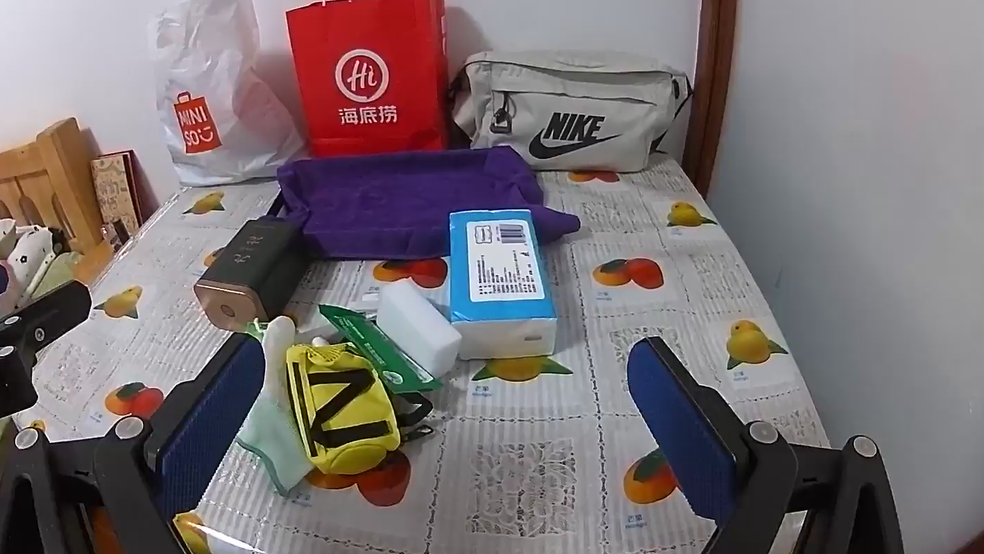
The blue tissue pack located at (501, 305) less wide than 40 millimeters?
no
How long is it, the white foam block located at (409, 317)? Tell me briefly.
Approximately 90 millimeters.
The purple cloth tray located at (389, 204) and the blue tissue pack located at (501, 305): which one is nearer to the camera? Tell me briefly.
The blue tissue pack, I think.
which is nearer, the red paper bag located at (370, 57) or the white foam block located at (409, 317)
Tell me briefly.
The white foam block.
